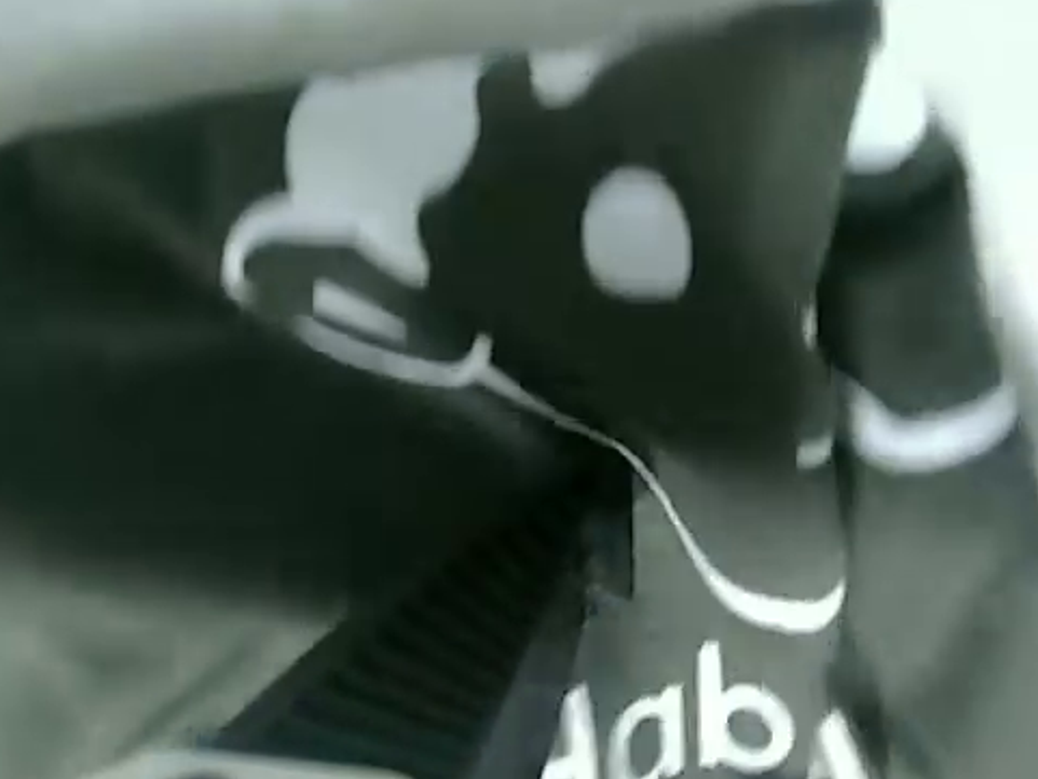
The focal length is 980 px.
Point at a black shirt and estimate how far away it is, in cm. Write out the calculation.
Position in the image: (678, 288)
Edges: (81, 569), (1015, 413)
Size in pixels = sqrt((1015 - 81)^2 + (569 - 413)^2) = 947 px
Physical size ≈ 11.0 cm
Depth = focal length * physical size / size in pixels = 980 * 11.0 / 947 = 11.4 cm
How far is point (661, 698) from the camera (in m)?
0.122
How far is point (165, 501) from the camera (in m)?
0.113
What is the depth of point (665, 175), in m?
0.102
